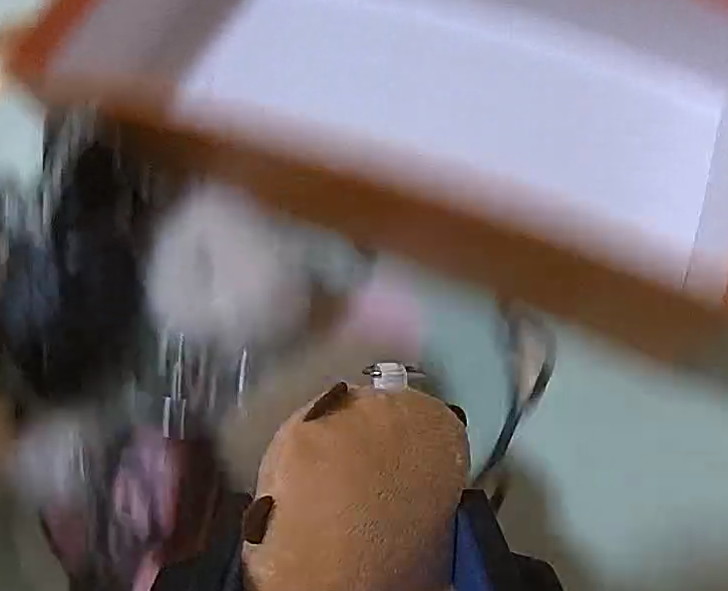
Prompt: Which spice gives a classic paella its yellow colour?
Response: Saffron

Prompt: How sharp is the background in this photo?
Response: The background is heavily blurred, as if the camera were moving.

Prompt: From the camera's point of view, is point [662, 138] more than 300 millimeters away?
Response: No

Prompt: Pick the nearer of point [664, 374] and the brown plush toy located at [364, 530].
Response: brown plush toy located at [364, 530]

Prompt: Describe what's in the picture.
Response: A tan plush toy sits between dark gripper jaws, with a blurry orange-edged, white box-like object above it and a jumble of blurred items behind.

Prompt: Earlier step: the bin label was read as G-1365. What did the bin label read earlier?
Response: G-1365

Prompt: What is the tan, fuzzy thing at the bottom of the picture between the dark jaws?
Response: A plush toy

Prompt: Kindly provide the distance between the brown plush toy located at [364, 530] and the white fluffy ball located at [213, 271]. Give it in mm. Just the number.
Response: 100

